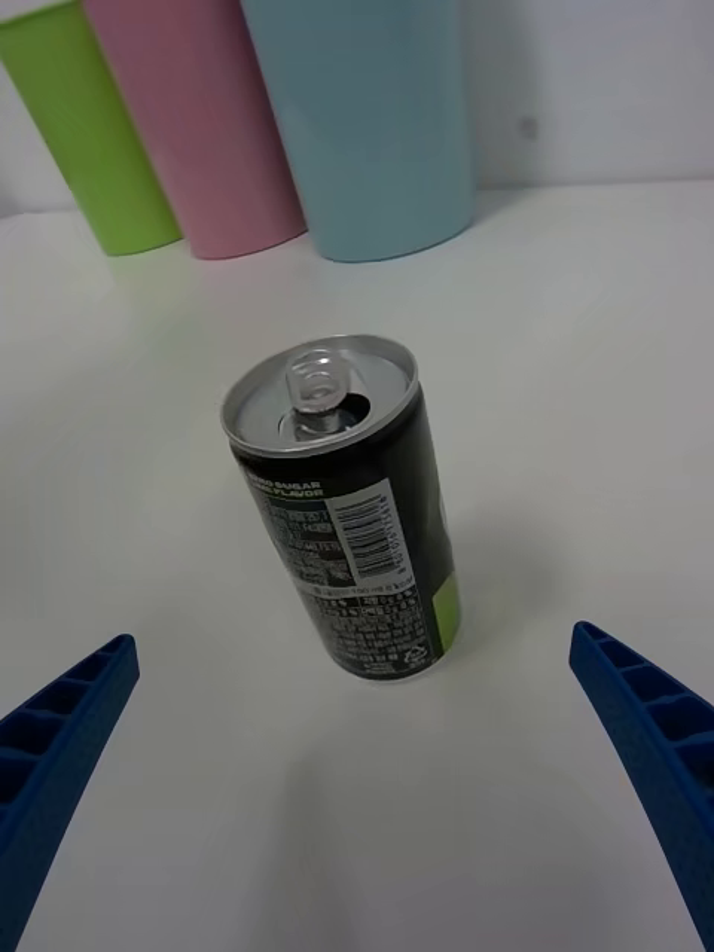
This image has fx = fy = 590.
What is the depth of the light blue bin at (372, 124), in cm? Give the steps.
True size ≈ 14.4 cm
Edge pixels: (282, 132), (466, 118)
Size in pixels = √((466 − 282)² + (132 − 118)²) = 185 px
Depth = focal length × true size / size in pixels = 590 × 14.4 / 185 = 45.9 cm
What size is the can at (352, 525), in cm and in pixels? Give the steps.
True size ≈ 11.1 cm
Edge pixels: (307, 344), (390, 679)
Size in pixels = √((390 − 307)² + (679 − 344)²) = 345 px
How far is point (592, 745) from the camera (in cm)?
16.7
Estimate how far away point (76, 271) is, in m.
0.676
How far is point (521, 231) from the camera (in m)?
0.466
